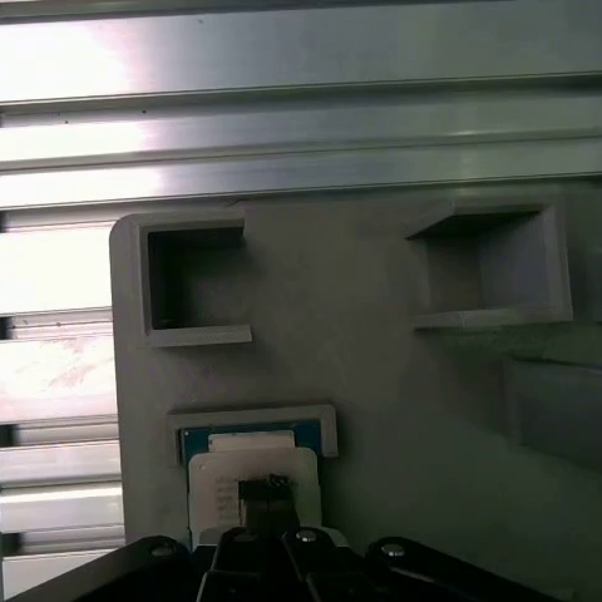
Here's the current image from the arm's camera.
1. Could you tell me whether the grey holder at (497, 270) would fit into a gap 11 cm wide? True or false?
True.
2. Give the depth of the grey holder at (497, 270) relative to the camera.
Around 17.0 cm.
